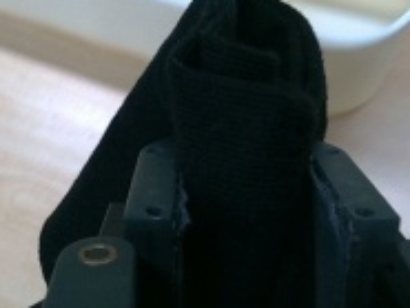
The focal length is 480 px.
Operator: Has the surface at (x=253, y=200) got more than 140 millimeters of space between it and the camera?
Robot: No.
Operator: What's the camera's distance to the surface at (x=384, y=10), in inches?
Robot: Looks like 8.8 inches.
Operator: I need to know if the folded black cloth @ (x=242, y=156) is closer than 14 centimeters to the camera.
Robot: Yes.
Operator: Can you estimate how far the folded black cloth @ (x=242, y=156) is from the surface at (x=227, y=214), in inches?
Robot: The distance is about 0.5 inches.
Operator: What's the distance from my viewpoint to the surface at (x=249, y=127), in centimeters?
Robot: Roughly 8.6 centimeters from the viewpoint.
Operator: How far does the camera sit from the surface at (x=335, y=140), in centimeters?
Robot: 21.5 centimeters from the camera.
